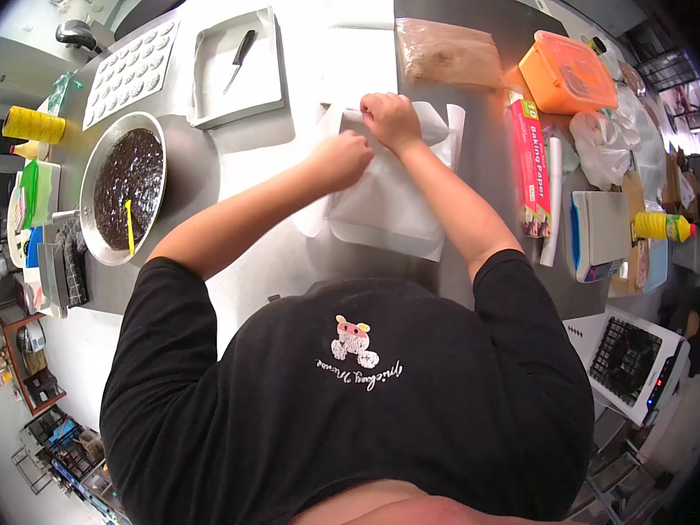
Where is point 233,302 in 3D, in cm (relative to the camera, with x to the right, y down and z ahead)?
(-23.3, 8.0, 50.1)

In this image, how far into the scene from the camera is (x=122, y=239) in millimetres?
459

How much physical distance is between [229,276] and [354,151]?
1.124 ft

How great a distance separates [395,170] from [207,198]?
1.274ft

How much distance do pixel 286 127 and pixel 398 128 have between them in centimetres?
28.8

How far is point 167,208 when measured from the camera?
493mm

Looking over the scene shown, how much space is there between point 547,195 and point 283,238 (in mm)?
576

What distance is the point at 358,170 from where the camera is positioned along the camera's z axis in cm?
34.9

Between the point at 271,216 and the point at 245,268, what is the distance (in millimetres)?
236

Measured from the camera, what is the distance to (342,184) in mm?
343

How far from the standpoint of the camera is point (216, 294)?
491 millimetres

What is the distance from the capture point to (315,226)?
0.437 m

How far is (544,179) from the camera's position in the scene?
0.452m

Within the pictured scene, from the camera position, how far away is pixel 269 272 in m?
0.514

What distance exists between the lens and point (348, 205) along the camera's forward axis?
1.445 feet

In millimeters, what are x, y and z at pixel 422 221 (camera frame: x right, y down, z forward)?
(122, -68, 437)

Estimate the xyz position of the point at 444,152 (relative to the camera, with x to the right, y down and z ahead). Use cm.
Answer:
(16.6, -19.2, 42.1)
